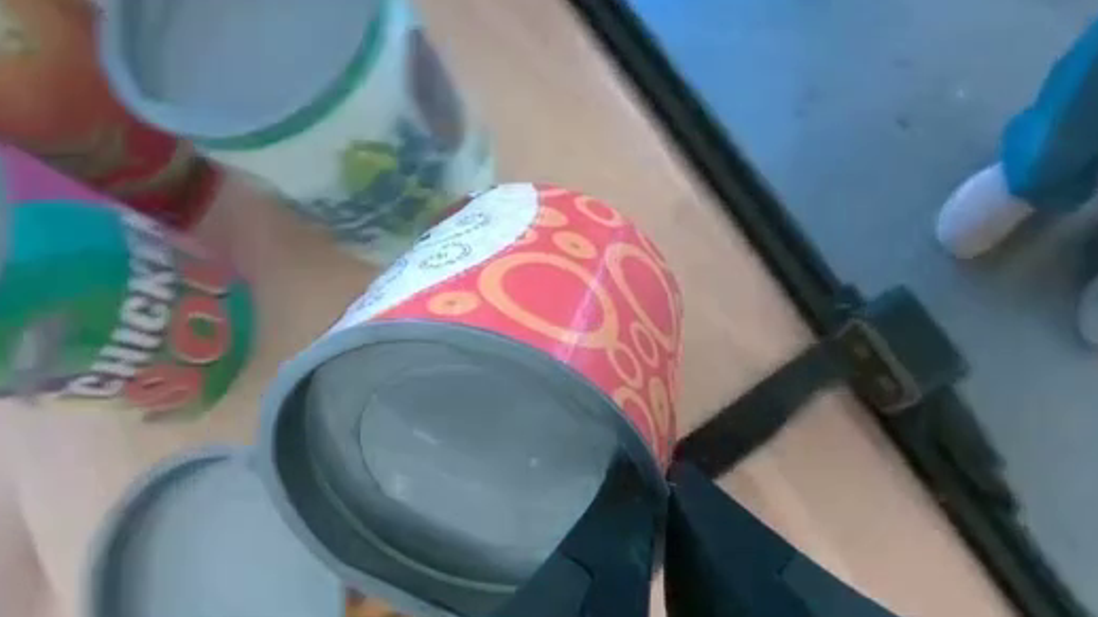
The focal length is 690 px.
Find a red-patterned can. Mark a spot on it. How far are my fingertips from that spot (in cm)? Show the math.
Where the fingertips would meet: pixel (652, 496), depth ≈ 11.0 cm
Red-patterned can: pixel (458, 410), depth ≈ 12.0 cm
Ahead = object depth − fingertip depth = 12.0 − 11.0 = 1.0 cm
Right of the fingertips ≈ -3.3 cm
Down from the fingertips ≈ -1.3 cm
Total distance = √(ahead² + right² + down²) = √(1.0² + (-3.3)² + (-1.3)²) = 3.7 cm
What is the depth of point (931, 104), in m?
1.150
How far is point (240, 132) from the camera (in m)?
0.145
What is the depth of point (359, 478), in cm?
12.1
